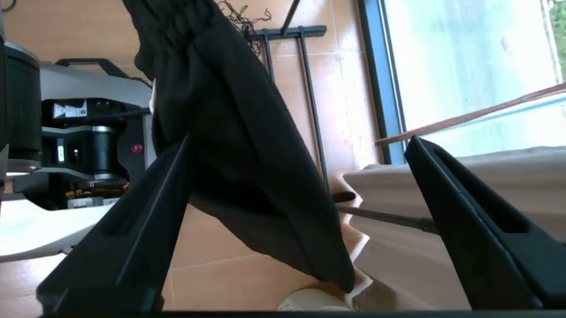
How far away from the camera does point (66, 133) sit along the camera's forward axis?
0.884 metres

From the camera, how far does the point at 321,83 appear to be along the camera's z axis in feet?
4.047

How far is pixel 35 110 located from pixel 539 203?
0.845 metres

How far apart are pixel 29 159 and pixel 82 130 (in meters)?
0.584

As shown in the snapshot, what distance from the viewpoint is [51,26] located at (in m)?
1.179

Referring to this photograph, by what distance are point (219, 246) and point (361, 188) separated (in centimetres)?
63.6

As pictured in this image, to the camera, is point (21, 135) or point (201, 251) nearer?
point (21, 135)

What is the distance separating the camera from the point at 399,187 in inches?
37.87

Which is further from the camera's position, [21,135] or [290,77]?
[290,77]

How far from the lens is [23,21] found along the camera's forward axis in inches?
45.90

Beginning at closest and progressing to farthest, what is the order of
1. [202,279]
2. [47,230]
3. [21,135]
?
[21,135], [47,230], [202,279]

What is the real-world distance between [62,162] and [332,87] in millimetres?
1019

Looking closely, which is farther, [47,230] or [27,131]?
[47,230]

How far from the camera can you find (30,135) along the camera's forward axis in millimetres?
404

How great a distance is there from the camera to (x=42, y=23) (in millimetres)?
1176

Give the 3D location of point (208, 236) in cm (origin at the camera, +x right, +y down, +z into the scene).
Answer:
(-30.2, 32.0, 117.1)

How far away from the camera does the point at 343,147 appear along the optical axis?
1231 mm

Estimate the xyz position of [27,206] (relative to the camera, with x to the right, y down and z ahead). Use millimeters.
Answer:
(-734, 138, 809)

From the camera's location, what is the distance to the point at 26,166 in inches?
15.78

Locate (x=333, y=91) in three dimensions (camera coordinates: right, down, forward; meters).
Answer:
(0.227, -0.293, 1.241)

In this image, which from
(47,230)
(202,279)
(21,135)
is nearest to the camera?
(21,135)

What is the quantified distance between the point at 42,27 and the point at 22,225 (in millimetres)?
873

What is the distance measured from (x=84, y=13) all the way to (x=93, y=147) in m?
0.694
